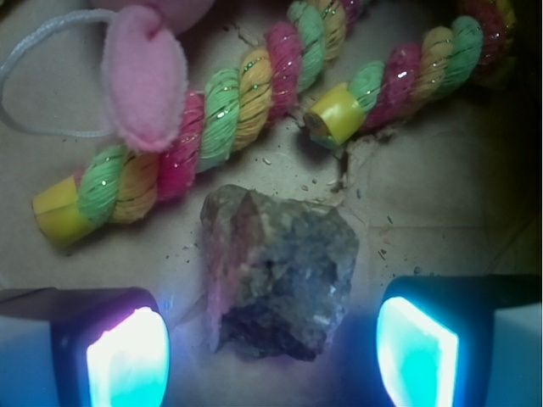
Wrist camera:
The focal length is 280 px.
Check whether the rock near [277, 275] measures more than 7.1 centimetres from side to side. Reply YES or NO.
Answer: NO
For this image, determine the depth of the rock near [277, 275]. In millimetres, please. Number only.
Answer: 47
